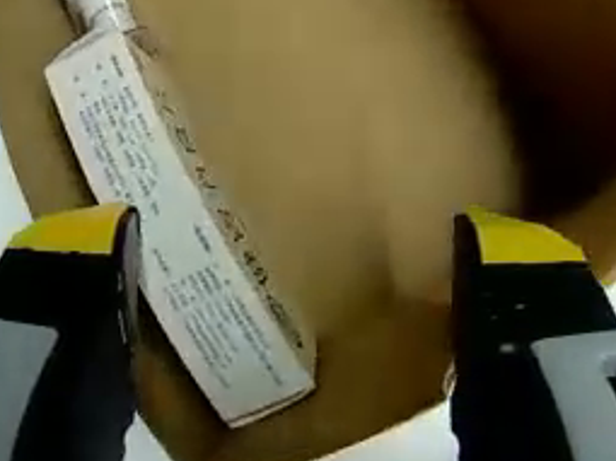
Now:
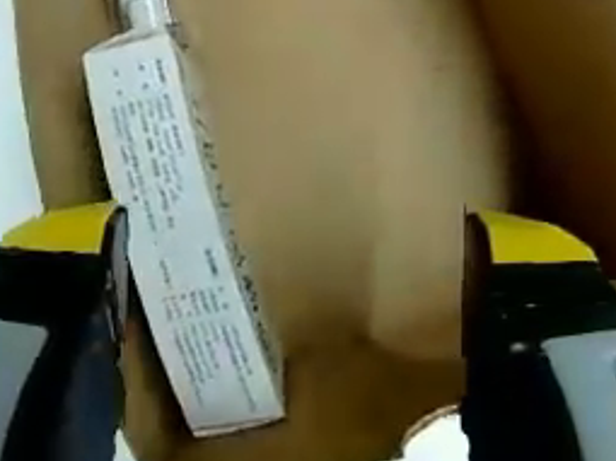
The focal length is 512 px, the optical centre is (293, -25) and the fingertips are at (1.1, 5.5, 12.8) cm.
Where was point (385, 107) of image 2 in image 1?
[361, 66]
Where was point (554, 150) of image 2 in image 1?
[542, 71]
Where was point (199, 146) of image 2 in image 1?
[169, 131]
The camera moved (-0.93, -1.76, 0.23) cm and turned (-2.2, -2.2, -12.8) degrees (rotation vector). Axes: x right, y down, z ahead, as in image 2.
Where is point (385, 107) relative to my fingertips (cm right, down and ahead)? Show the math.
In image 1: (361, 66)
Lens distortion: small
Without the rotation = (361, 66) rotated by (2.2, 2.2, 12.8) degrees = (361, 61)
Parallax in y = 61 - 107 = -46 px
Pixels from centre = 61 - (-25) = 86 px
Depth = (focal length * move down - pixels from centre * move ahead) / parallax = (512 * (-1.76) - 86 * 0.23) / (-46) = (-901.12 - 19.78) / (-46) = -920.9 / (-46) = 20.0 cm
Right of the camera ~ 3.7 cm
Down from the camera ~ 5.3 cm
Offset = (right, down, depth) - fingertips = (3.7, 5.3, 20.0) - (1.1, 5.5, 12.8) = (2.6, -0.2, 7.2) cm
Between the fingers? no
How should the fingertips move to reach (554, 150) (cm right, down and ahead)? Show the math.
In image 1: (542, 71)
Lens distortion: too large to triangulate
Estimated depth ~ 16.0 cm
Right of the camera ~ 9.4 cm
Down from the camera ~ 6.3 cm
Offset = (right, down, depth) - fingertips = (9.4, 6.3, 16.0) - (1.1, 5.5, 12.8) = (8.3, 0.8, 3.2) cm
Between the fingers? no
